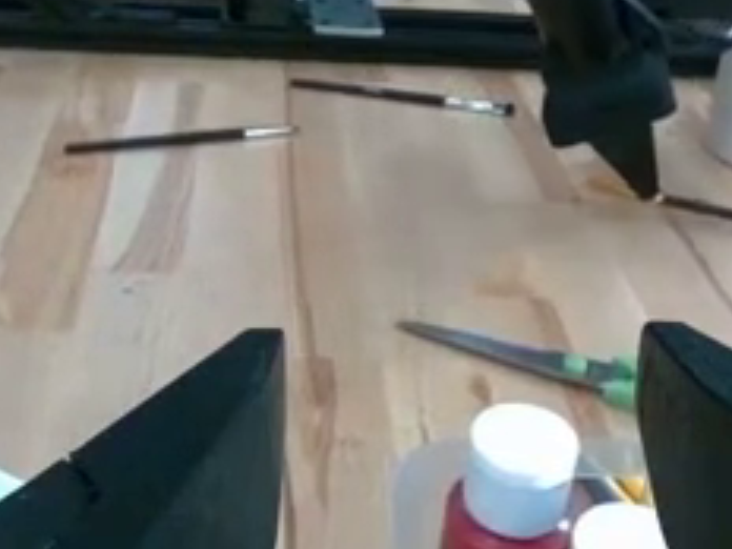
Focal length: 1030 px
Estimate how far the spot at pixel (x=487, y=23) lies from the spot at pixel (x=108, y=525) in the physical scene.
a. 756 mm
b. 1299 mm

a

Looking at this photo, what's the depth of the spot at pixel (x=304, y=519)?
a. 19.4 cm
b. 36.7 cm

b

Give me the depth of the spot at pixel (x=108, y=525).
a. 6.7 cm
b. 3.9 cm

a

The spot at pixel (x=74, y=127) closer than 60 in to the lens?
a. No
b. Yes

b

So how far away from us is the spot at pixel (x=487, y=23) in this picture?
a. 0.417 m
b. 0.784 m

b

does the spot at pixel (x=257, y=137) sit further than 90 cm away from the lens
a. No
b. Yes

a

